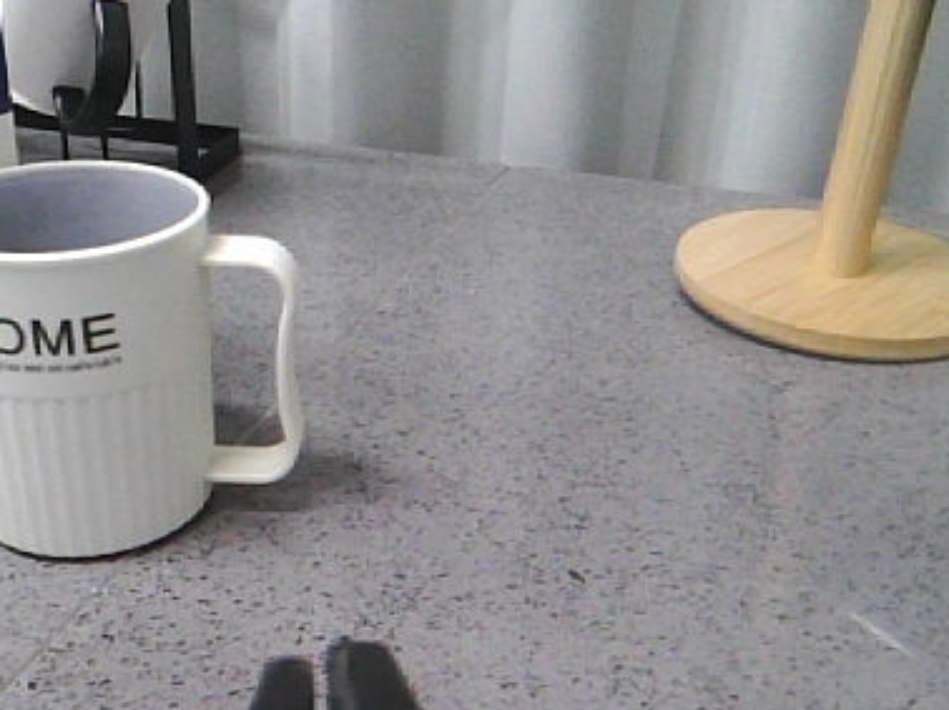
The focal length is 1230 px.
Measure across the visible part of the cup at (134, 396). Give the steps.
Physical size ~ 11.7 cm
Opposite edges: (82, 161), (165, 536)
Size in pixels = sqrt((165 - 82)**2 + (536 - 161)**2) = 384 px
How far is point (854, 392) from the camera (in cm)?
45.4
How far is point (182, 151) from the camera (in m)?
0.65
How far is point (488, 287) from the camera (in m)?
0.54
